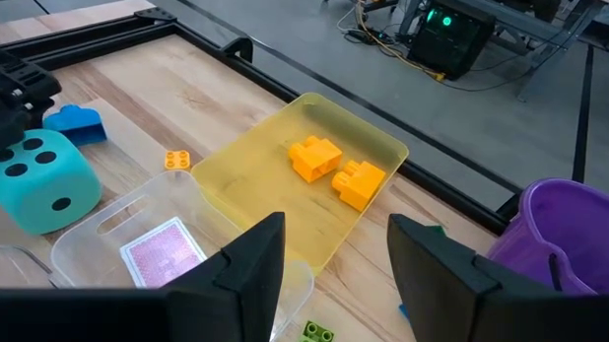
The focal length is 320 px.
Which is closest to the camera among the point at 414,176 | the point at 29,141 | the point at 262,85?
the point at 29,141

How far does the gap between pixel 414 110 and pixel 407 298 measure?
7.716ft

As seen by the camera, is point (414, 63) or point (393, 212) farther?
point (414, 63)

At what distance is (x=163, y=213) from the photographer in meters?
0.395

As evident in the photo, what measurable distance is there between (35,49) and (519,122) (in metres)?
2.841

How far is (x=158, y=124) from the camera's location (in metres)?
0.495

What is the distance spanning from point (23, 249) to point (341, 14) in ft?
11.176

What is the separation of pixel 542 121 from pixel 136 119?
9.742 feet

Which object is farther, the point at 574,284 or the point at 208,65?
the point at 208,65

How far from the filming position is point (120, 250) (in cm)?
33.2

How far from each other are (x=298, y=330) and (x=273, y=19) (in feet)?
9.807

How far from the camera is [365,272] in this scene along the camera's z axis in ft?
1.289

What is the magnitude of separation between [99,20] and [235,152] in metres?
0.492

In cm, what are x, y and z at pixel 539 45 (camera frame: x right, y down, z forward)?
(217.7, -115.9, 291.1)

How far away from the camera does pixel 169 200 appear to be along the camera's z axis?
409mm

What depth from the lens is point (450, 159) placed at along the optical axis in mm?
1970

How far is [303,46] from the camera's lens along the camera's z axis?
2634 mm

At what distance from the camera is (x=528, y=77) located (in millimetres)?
2961

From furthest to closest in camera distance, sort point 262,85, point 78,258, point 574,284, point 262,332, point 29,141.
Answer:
point 262,85 → point 29,141 → point 78,258 → point 574,284 → point 262,332

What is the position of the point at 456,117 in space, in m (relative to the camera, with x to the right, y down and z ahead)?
(1.107, -0.387, 2.306)

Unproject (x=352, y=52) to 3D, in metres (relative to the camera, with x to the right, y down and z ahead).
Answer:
(0.406, -1.004, 2.706)

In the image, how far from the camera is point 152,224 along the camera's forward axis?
1.252 ft

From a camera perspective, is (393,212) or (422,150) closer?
(393,212)
